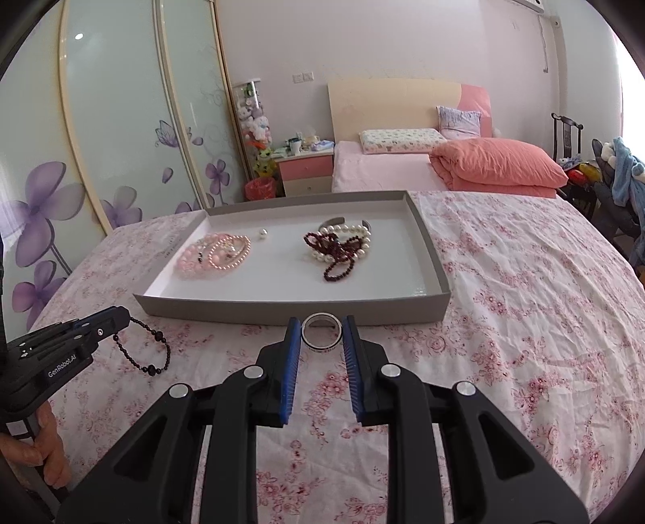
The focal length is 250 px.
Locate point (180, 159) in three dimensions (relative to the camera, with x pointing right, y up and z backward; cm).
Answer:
(-90.6, 65.7, -131.0)

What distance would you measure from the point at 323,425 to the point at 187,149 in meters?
1.703

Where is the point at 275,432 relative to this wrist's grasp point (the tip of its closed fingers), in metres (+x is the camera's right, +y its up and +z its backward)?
(-0.033, -0.081, -0.011)

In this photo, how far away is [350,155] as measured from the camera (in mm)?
1658

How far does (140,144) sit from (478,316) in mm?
1504

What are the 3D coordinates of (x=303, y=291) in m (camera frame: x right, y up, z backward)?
(-0.018, -0.030, -0.248)

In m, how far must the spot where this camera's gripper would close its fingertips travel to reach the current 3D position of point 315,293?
0.115

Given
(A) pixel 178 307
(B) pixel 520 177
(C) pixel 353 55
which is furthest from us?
(C) pixel 353 55

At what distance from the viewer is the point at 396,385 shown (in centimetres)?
6.8

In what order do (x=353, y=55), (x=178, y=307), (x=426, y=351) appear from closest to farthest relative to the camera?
1. (x=426, y=351)
2. (x=178, y=307)
3. (x=353, y=55)

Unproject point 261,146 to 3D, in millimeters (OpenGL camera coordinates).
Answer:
(-524, 999, -1956)

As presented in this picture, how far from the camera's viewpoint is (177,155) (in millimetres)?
1274

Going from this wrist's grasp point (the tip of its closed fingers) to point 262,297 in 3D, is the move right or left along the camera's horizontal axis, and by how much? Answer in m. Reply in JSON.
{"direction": "left", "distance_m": 0.063}

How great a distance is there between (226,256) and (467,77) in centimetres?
247.9

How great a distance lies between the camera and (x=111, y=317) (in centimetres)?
14.4

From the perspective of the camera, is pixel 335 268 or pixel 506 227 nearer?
pixel 335 268

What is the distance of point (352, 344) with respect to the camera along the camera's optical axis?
0.096 metres

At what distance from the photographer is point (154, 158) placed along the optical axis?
1076mm

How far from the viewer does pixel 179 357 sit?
19.6cm

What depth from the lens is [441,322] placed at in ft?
0.634

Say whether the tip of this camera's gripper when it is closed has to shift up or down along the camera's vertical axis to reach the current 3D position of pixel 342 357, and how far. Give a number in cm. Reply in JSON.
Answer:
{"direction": "down", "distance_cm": 3.9}

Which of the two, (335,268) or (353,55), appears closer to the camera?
(335,268)

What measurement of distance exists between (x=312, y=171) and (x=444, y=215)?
5.652 feet

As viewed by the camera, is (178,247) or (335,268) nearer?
(335,268)

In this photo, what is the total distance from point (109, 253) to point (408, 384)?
2.039 ft

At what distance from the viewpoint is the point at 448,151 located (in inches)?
40.93

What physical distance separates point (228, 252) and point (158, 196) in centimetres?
121.6
